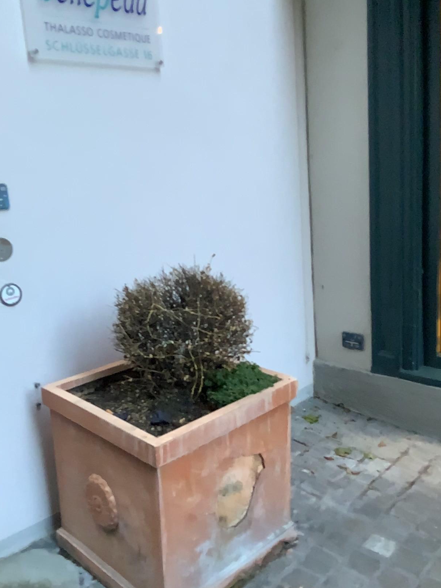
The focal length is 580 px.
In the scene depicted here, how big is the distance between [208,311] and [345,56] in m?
1.46

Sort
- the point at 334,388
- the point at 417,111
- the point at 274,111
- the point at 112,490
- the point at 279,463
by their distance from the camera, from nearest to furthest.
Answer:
the point at 112,490 < the point at 279,463 < the point at 417,111 < the point at 274,111 < the point at 334,388

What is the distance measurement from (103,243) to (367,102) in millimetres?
1261

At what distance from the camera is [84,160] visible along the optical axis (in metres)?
1.91

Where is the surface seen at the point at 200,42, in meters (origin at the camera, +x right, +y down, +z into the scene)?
(-0.08, -0.95, 2.21)

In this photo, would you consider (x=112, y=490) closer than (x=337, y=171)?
Yes

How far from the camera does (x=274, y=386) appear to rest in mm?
1694

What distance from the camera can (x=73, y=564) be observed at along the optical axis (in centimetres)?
178

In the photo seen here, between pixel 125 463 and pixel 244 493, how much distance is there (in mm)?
374

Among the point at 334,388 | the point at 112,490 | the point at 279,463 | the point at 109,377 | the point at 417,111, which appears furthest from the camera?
the point at 334,388

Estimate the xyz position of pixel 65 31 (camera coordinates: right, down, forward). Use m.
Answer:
(-0.48, -0.81, 1.82)

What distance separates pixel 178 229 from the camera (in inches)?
87.3

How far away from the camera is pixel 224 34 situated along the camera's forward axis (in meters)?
2.29

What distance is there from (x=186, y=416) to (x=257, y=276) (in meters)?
1.08

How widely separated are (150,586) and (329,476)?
897 millimetres

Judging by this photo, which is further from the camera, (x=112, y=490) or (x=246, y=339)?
(x=246, y=339)

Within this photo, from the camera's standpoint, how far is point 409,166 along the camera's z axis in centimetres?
238

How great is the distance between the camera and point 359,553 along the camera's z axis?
1.76 meters

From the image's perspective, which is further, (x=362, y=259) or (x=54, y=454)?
(x=362, y=259)

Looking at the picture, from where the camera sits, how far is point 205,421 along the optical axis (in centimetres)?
150

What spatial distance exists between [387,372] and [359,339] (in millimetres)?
198

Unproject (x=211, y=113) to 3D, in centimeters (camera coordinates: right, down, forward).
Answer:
(-4, -70, 228)

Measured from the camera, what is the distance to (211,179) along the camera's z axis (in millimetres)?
2314
